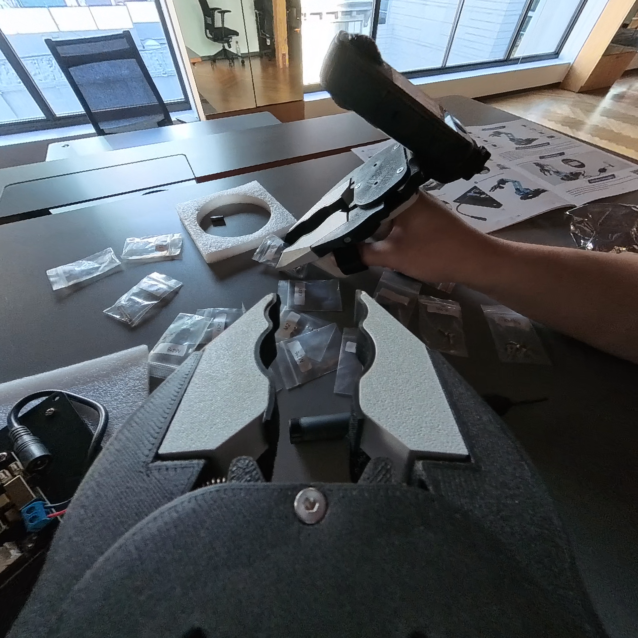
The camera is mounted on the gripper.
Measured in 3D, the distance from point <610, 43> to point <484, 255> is 6658mm.
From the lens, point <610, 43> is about 3822mm away.
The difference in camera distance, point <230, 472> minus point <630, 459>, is -125mm.
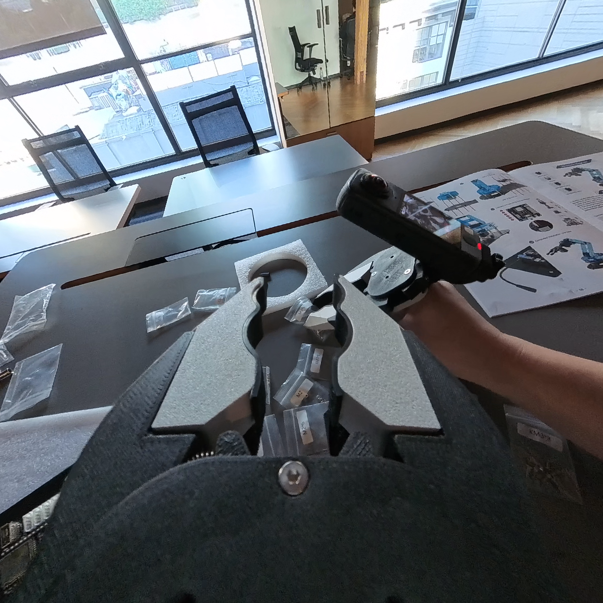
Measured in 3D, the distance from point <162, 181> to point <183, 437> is 3562mm.
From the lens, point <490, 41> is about 2881mm away.
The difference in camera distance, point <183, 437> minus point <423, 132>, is -3074mm.
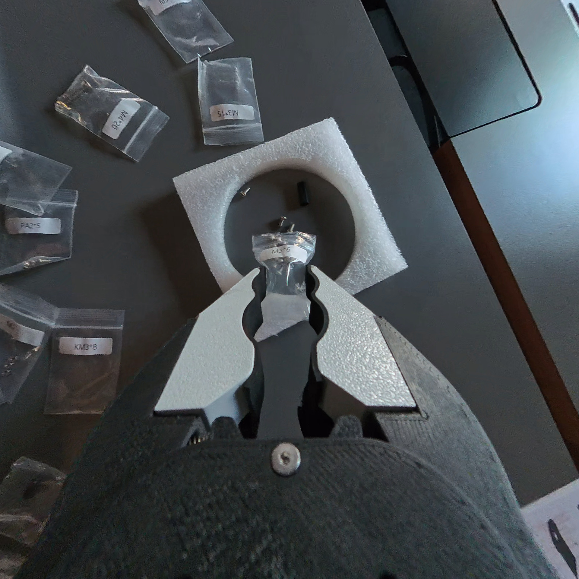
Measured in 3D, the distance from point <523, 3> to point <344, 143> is 224mm.
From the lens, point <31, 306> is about 146mm away.
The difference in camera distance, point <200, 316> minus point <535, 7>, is -116mm.
